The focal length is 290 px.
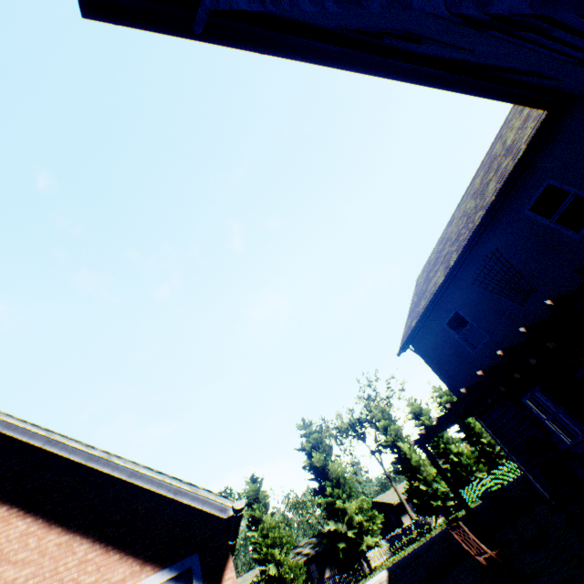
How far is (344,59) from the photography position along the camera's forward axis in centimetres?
477

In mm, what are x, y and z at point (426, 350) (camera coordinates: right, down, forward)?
(5989, 2619, 12992)

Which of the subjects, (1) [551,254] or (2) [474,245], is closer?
(1) [551,254]

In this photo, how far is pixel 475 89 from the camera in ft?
20.3

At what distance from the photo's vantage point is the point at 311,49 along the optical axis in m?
4.49

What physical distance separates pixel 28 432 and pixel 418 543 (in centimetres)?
2785

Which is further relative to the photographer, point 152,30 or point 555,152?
point 555,152

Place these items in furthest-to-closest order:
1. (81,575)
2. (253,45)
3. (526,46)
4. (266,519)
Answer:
(266,519) → (81,575) → (253,45) → (526,46)

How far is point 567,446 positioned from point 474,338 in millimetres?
6364

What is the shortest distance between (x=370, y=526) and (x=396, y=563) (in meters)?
21.3

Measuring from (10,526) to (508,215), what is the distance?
14668mm

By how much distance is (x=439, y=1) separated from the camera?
36.1 inches

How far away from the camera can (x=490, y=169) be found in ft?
38.6

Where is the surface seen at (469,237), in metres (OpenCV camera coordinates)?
(6.11, -1.87, 10.05)

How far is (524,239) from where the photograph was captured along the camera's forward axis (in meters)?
8.98

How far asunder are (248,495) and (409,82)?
3180 cm

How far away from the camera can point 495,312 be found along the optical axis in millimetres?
10062

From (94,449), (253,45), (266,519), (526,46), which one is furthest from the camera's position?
(266,519)

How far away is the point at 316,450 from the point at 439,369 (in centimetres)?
2344

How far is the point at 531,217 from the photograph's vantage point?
873 centimetres

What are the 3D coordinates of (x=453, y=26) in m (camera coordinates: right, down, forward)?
(1.12, -1.84, 2.02)

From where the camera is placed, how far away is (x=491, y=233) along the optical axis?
9.81 metres

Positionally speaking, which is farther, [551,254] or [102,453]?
[551,254]
